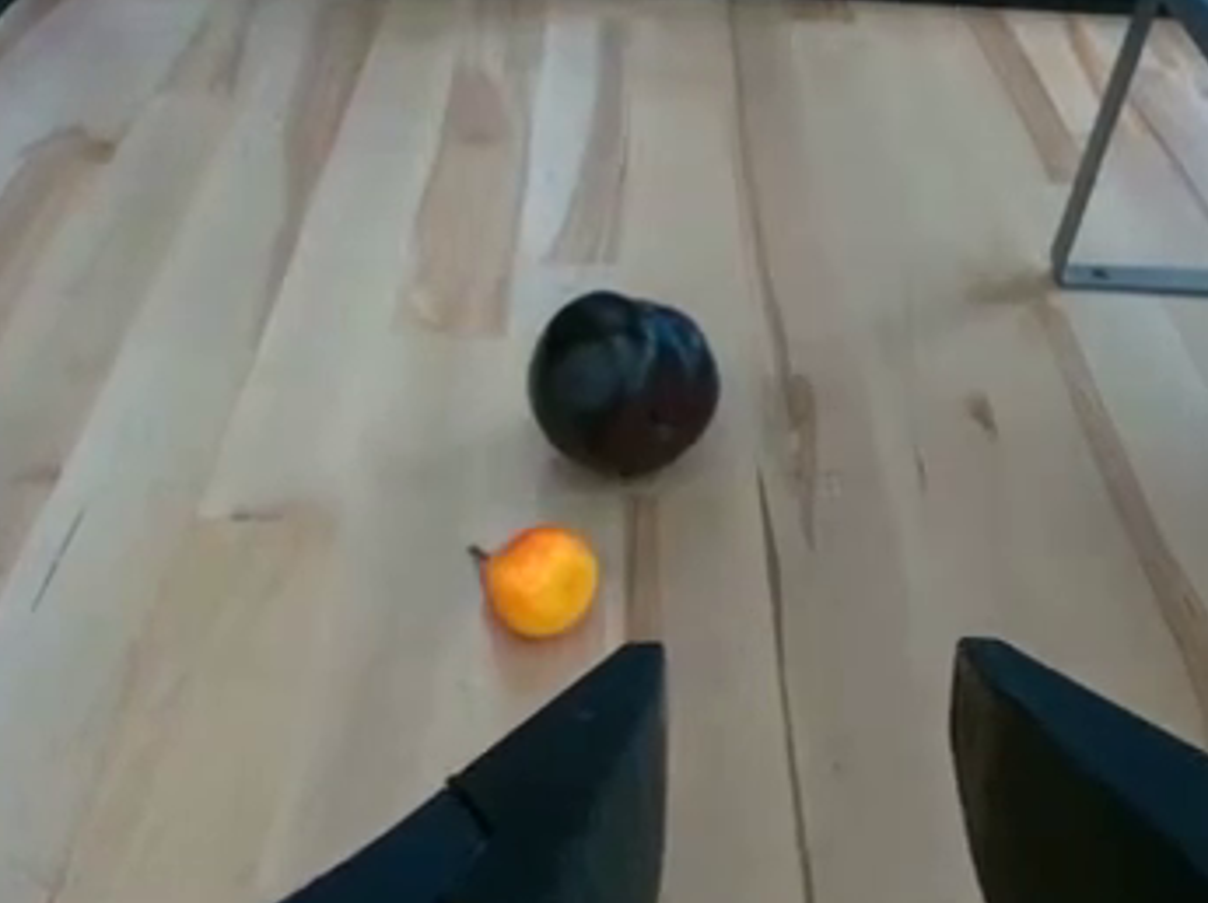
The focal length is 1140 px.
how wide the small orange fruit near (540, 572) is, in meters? 0.031
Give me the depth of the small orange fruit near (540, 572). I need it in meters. 0.315
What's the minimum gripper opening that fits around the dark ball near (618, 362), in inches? 2.2
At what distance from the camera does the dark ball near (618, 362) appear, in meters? 0.341
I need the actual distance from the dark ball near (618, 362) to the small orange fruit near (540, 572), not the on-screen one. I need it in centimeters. 6.9
